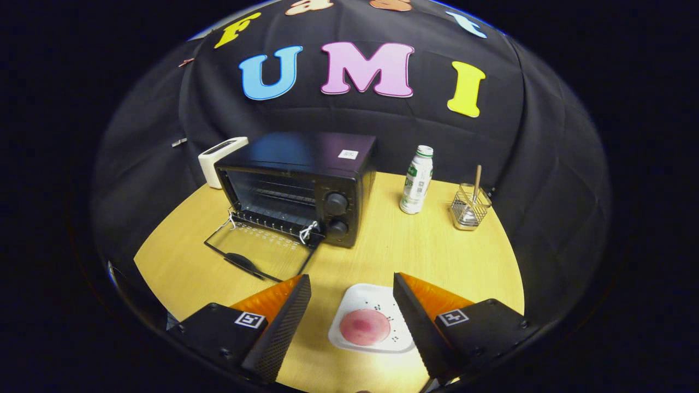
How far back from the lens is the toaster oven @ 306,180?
26.8 cm.
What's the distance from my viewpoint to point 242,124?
66.2 cm or so.
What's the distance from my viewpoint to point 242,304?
It's 7.8 cm away.
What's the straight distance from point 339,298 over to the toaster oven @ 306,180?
That's roughly 23.2 cm.
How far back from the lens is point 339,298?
26.4 cm, roughly.
